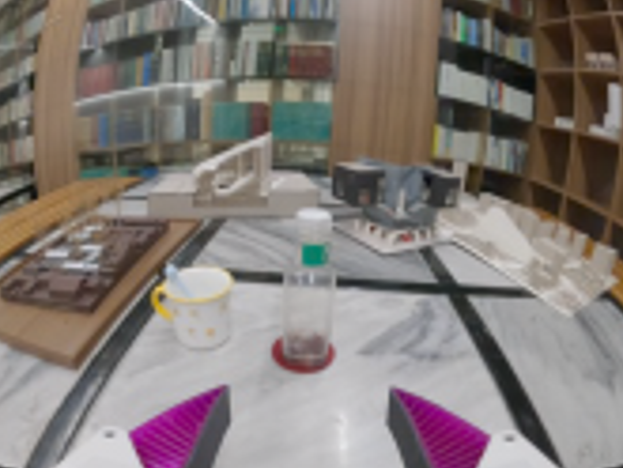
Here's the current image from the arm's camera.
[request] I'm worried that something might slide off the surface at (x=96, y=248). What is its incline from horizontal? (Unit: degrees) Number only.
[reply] 4
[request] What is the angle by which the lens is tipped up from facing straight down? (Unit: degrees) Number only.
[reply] 70
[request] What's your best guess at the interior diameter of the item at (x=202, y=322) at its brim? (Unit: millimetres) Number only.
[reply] 89
